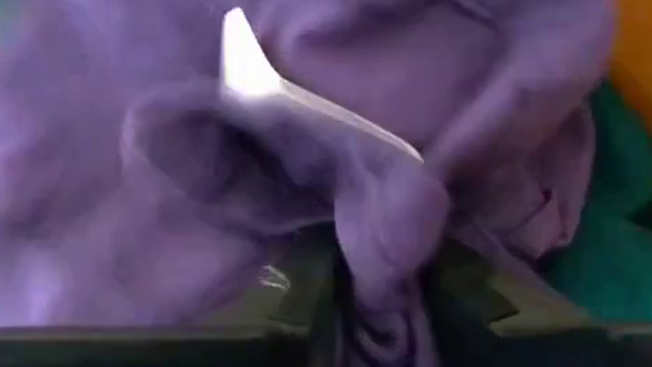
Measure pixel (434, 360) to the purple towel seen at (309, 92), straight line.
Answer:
Around 5.5 cm, point to point.
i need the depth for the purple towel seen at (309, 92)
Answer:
That's 9.1 cm.
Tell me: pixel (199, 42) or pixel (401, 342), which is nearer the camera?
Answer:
Should be pixel (401, 342).
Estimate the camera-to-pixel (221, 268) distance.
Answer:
About 10.0 cm.
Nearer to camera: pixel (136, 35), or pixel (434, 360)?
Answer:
Should be pixel (434, 360).
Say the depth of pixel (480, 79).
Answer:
It's about 9.2 cm away.
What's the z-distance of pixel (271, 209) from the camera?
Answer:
It's about 10.2 cm away.
